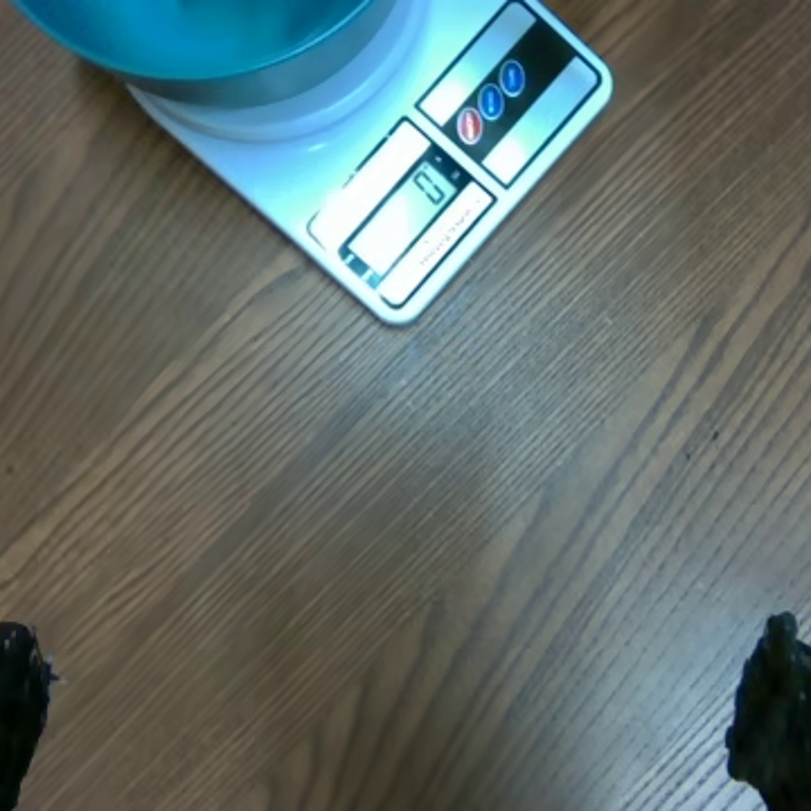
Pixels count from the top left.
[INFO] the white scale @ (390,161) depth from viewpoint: 32.4 cm
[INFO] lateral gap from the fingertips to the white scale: 0.4 cm left
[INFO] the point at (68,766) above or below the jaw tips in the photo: below
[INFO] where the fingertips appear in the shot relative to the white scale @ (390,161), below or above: below
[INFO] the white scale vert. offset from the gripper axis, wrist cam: 2.7 cm up
